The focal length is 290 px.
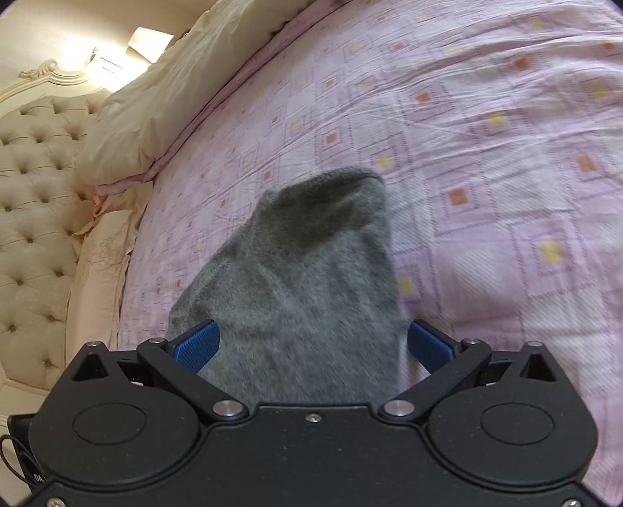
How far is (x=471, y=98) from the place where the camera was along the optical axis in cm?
14.7

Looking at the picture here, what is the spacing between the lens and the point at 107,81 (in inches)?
36.20

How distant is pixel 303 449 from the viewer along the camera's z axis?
0.046 metres

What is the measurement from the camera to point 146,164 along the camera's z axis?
592mm

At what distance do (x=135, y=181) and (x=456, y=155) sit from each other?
754mm

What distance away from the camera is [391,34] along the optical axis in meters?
0.214

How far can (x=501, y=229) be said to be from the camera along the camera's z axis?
0.119 m

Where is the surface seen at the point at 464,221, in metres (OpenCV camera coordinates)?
(0.076, -0.018, 0.134)

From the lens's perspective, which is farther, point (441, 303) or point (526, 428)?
point (441, 303)

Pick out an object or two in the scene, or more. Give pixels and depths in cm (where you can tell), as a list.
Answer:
- tufted cream headboard (35, 202)
- pink bedspread (486, 163): 13.3 cm

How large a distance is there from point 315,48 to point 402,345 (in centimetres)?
35.4

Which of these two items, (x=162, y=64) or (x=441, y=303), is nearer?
(x=441, y=303)

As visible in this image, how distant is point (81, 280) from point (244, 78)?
0.648 m

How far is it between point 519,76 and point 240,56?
0.422 m

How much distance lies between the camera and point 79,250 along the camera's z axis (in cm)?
73.1

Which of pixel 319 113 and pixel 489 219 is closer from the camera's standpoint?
pixel 489 219

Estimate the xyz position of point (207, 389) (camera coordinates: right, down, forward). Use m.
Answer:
(-0.027, 0.033, 0.063)

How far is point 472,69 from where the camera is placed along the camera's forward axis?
0.488 ft
